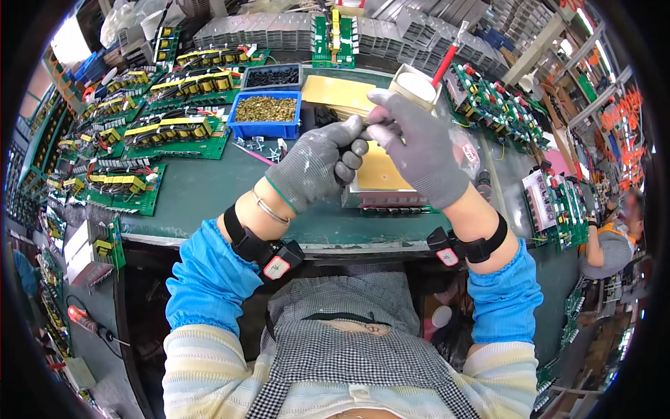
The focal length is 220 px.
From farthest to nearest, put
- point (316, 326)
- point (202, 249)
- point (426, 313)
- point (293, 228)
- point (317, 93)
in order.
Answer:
point (426, 313)
point (317, 93)
point (293, 228)
point (316, 326)
point (202, 249)

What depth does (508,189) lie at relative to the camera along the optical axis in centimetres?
49.1

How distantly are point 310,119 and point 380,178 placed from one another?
209mm

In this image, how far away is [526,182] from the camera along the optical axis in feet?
1.49

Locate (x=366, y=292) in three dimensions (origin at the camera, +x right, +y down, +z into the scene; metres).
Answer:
(0.079, 0.206, 0.480)

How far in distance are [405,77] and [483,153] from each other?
311 millimetres

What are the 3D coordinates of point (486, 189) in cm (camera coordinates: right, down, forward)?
(36.0, -4.0, 40.8)

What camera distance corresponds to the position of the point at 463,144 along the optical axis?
1.440ft

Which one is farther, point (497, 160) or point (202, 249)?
point (497, 160)

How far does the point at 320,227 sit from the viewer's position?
14.96 inches

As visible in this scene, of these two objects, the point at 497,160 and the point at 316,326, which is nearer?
the point at 316,326

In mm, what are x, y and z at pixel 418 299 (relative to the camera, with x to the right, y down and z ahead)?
(347, 378, 769)

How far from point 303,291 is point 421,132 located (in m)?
0.44

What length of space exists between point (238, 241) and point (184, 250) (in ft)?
0.28

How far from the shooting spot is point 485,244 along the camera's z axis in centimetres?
21.3

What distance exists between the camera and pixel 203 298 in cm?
20.9

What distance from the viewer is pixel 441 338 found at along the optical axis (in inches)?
26.57

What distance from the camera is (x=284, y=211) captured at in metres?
0.25

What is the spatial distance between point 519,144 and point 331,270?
2.647 ft

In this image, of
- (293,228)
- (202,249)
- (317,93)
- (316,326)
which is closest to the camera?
(202,249)

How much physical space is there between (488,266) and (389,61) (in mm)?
658

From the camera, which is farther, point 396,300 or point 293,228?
point 396,300

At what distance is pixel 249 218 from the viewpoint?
0.785ft
